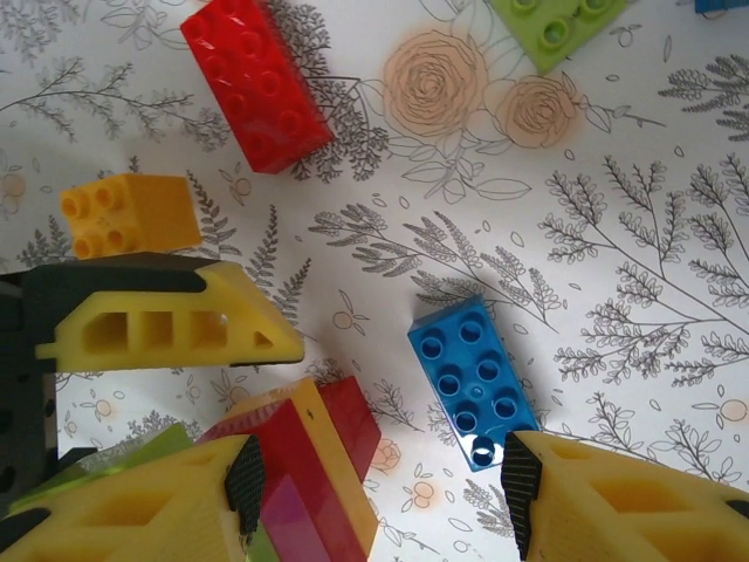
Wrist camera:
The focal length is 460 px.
### According to the camera on the gripper, do we move up or down to point at the green brick located at column 550, row 28?
Up in the wrist-cam view.

### Hey, is the small blue brick located at column 461, row 354 within 4 cm of your fingertips right now? Answer yes or no.
no

### lateral delta fingertips to the green brick located at column 550, row 28
Close to 6.0 cm to the right.

### How far must the jaws travel forward to reach the level of the green brick located at column 550, row 28?
Approx. 11.0 cm.

